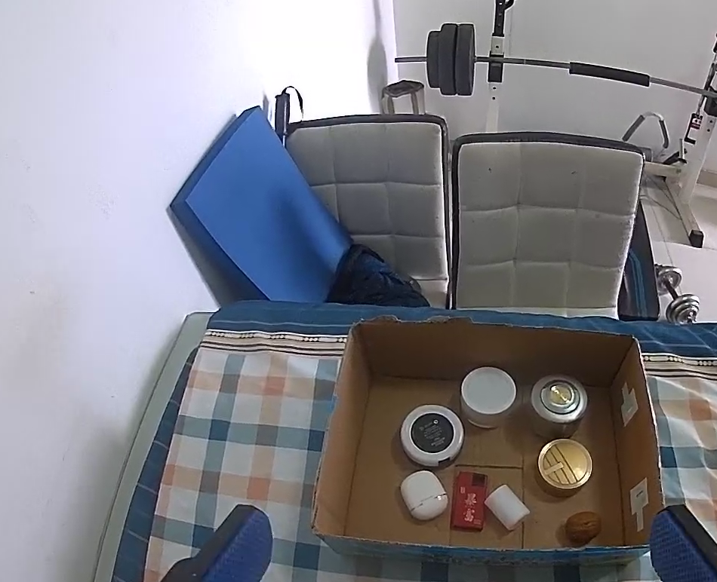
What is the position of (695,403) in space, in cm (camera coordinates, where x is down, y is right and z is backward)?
(13.9, 44.8, -48.8)

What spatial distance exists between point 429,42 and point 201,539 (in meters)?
1.787

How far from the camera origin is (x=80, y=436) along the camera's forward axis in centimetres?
54.1

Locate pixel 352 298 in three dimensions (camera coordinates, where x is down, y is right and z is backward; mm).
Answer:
(18, -15, -1057)

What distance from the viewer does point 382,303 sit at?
1062 millimetres

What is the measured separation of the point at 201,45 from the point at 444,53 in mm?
1152

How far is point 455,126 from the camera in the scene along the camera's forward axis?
216.2 centimetres

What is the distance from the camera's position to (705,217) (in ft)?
6.042

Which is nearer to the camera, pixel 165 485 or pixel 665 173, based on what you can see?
pixel 165 485

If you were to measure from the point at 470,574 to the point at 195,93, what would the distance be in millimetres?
861

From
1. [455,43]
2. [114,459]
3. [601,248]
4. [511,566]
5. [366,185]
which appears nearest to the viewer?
[511,566]

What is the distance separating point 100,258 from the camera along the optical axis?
596mm

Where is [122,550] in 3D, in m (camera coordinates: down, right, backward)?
(0.317, -0.337, -0.490)

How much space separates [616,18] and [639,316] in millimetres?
1377

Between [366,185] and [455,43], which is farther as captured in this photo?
[455,43]

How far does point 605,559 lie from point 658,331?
36.8 centimetres

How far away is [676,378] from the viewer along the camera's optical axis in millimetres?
518

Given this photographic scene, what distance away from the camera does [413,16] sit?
6.364 feet

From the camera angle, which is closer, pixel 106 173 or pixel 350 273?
pixel 106 173

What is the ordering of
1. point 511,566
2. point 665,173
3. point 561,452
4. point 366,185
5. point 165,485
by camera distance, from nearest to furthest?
1. point 511,566
2. point 561,452
3. point 165,485
4. point 366,185
5. point 665,173

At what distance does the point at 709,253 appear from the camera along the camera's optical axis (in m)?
1.664

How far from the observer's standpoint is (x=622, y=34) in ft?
5.362

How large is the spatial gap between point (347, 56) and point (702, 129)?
1.571m
